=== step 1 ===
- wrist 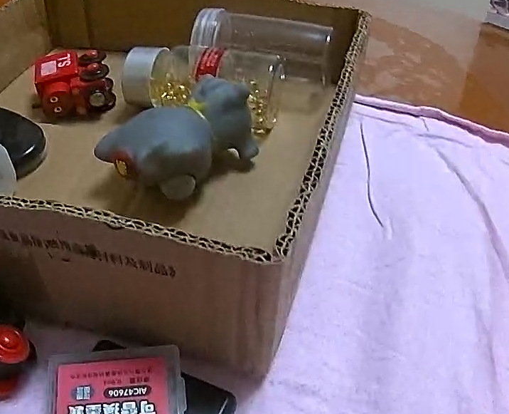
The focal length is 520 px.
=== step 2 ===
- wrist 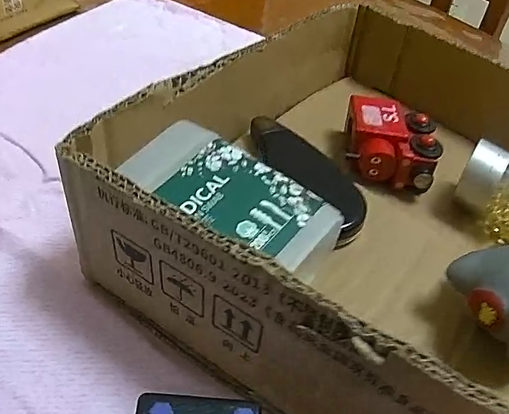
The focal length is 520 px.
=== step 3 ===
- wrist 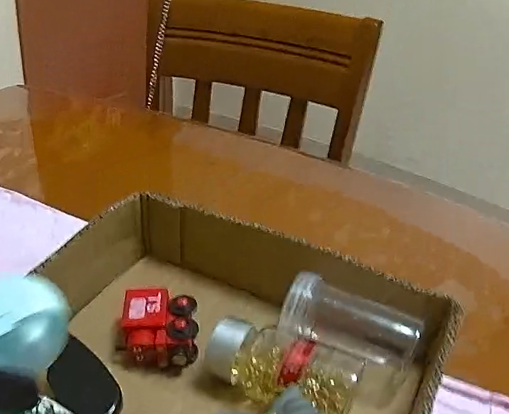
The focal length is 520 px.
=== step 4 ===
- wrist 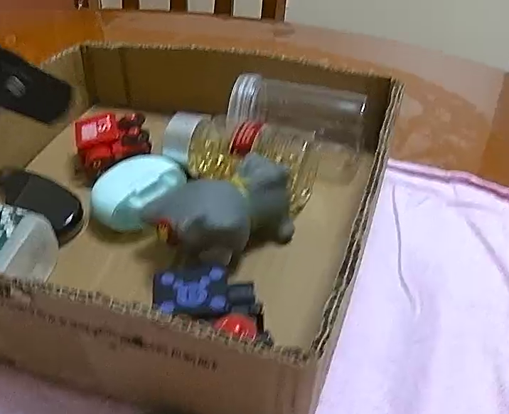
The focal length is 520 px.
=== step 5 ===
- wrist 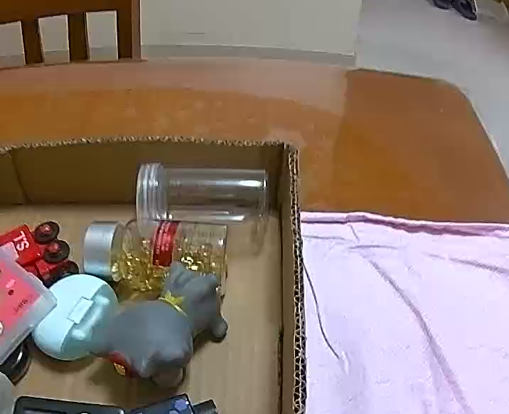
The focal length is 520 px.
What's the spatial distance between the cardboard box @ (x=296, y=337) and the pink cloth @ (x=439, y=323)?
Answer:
5.9 in
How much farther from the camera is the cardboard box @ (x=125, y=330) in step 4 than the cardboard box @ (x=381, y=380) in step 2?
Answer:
1.8 in
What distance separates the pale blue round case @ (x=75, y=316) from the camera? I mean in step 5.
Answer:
11.7 in
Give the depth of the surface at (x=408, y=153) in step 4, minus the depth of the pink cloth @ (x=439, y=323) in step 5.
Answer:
2.3 in
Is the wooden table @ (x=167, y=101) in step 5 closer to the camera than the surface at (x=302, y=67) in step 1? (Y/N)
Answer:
N
